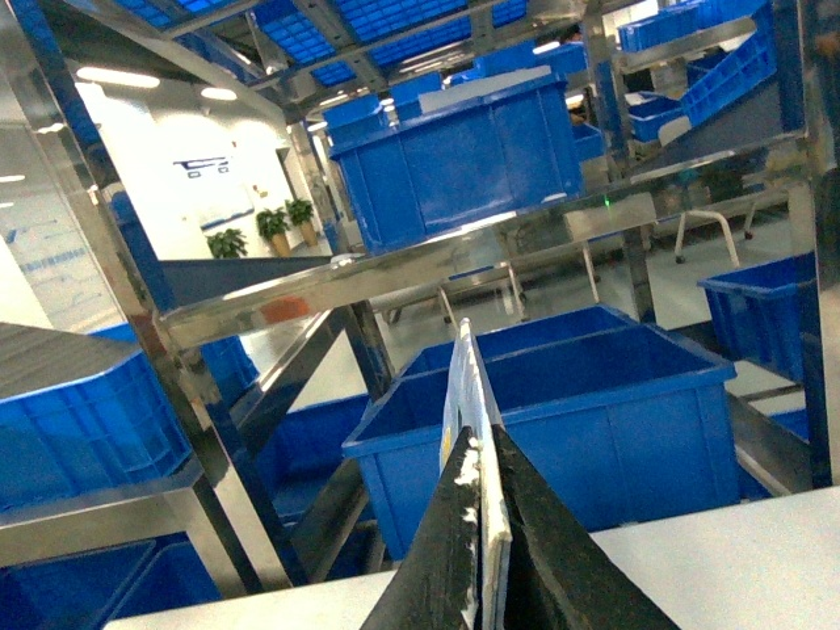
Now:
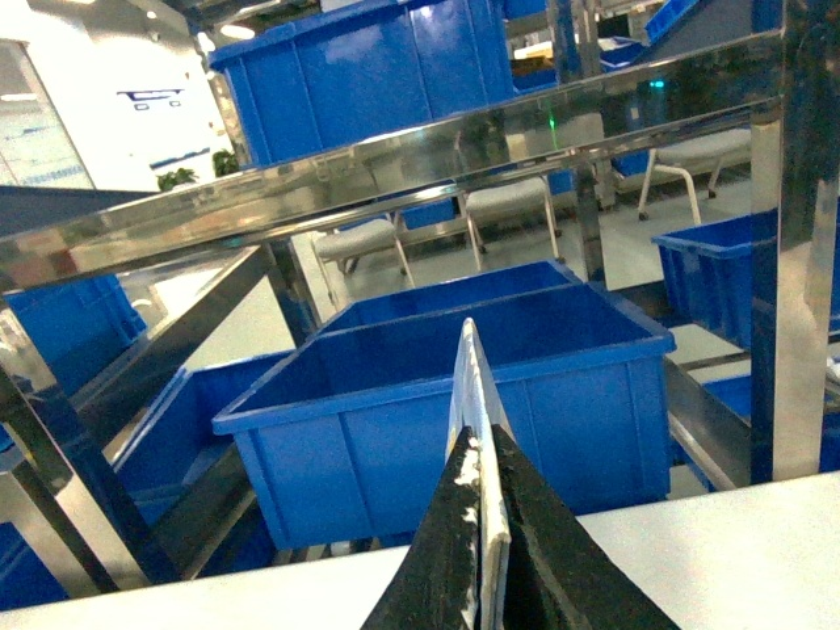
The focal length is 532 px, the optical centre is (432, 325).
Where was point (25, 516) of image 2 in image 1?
[196, 525]
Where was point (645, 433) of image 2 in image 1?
[714, 450]
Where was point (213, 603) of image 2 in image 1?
[356, 597]
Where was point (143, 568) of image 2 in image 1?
[286, 571]
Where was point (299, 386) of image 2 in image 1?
[396, 420]
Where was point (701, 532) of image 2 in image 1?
[773, 527]
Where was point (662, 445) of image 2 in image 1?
[730, 462]
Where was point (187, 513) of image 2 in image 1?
[306, 533]
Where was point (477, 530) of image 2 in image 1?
on the gripper
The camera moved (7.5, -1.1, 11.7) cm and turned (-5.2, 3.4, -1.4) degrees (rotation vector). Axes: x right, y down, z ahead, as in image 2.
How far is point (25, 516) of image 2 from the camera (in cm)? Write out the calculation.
Same point in image 1: (196, 525)
Lens distortion: small
With the camera's turn undone = (196, 525) rotated by (5.2, -3.4, 1.4) degrees = (160, 470)
Disparity in x = 160 - 25 = 135 px
Pixels from centre = 160 - 432 = -272 px
Depth = (focal length * move right - pixels from centre * move ahead) / disparity = (532 * 7.5 - (-272) * 11.7) / 135 = (3990 - (-3182.4)) / 135 = 7172.4 / 135 = 53.1 cm
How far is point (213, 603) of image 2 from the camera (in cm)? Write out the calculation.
Same point in image 1: (356, 597)
Lens distortion: small
With the camera's turn undone = (356, 597) rotated by (5.2, -3.4, 1.4) degrees = (321, 539)
Disparity in x = 321 - 213 = 108 px
Pixels from centre = 321 - 432 = -111 px
Depth = (focal length * move right - pixels from centre * move ahead) / disparity = (532 * 7.5 - (-111) * 11.7) / 108 = (3990 - (-1298.7)) / 108 = 5288.7 / 108 = 49.0 cm
